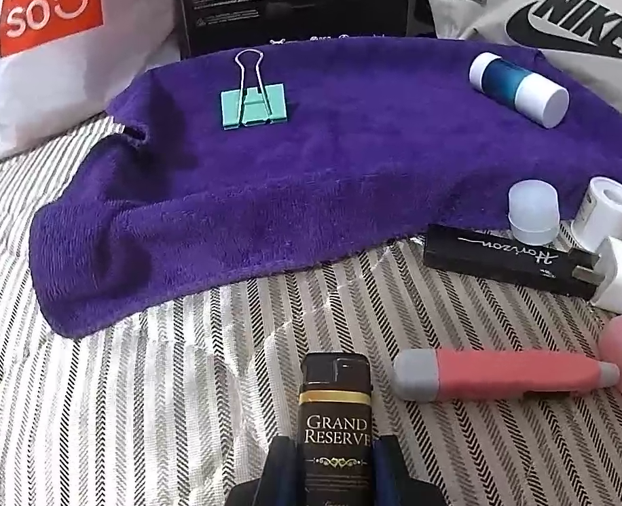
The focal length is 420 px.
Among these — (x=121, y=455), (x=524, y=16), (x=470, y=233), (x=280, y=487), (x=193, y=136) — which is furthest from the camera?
(x=524, y=16)

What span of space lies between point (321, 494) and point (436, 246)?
4.25 inches

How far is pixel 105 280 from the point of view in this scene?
15.0 cm

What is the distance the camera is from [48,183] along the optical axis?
25.9 cm

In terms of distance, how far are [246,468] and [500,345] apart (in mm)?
102

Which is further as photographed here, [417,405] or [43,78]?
[43,78]

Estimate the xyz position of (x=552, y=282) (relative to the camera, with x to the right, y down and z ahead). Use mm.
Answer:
(102, 8, 156)

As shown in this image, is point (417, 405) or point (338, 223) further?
point (338, 223)

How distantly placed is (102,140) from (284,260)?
115mm

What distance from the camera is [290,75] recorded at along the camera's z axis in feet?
1.012

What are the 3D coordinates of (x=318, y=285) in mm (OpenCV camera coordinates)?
(3, 13, 169)

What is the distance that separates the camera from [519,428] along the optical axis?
117 millimetres

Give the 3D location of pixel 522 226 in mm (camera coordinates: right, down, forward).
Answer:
(89, -15, 162)

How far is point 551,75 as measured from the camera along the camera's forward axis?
295 mm

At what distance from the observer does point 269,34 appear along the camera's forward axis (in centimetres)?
35.7

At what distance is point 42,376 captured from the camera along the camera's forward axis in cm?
14.4

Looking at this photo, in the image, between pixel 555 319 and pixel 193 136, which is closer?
pixel 555 319

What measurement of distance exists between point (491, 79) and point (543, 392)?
24.8 centimetres

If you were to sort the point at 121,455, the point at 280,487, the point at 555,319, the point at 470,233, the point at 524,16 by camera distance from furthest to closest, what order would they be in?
the point at 524,16 → the point at 470,233 → the point at 555,319 → the point at 121,455 → the point at 280,487

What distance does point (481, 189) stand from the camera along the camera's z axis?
16.8cm

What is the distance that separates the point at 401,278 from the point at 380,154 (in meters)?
0.091

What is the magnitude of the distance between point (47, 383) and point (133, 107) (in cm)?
17.4

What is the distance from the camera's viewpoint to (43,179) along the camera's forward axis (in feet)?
0.871
